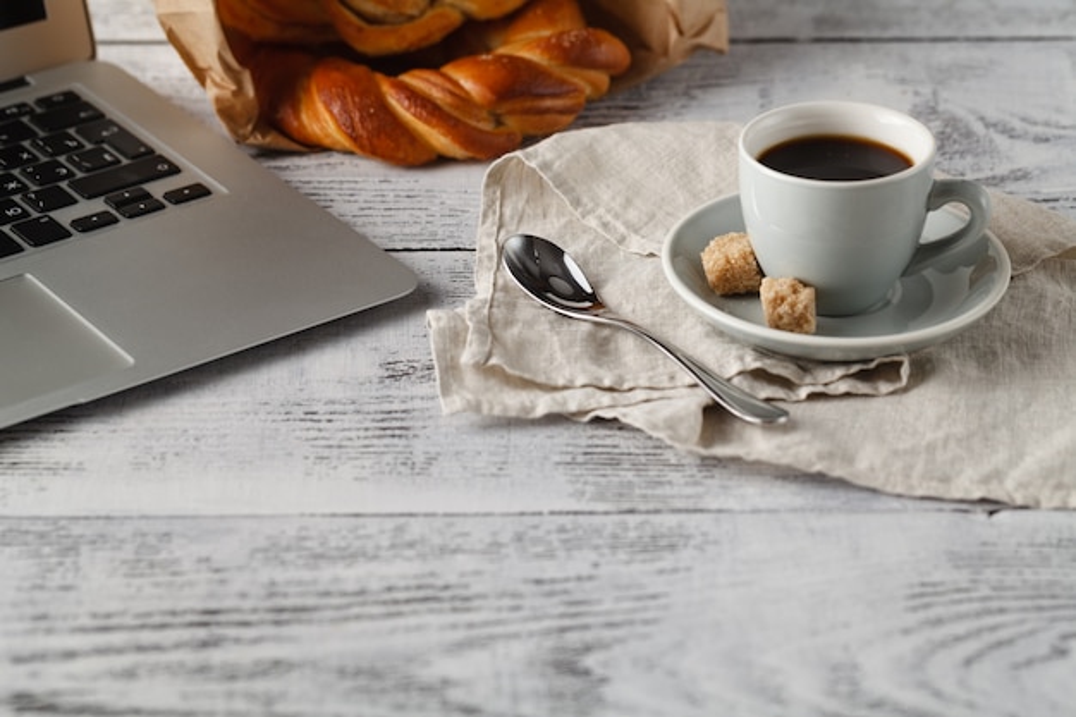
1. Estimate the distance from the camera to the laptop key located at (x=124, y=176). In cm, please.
81.9
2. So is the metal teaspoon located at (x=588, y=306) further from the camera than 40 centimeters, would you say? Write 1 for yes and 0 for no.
1
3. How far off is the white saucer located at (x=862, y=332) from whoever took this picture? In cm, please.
71.5
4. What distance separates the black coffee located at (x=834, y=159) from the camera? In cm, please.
73.0
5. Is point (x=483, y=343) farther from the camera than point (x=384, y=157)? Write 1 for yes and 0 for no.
0
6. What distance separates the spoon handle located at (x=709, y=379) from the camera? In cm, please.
68.9
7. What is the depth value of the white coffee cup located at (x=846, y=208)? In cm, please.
69.3
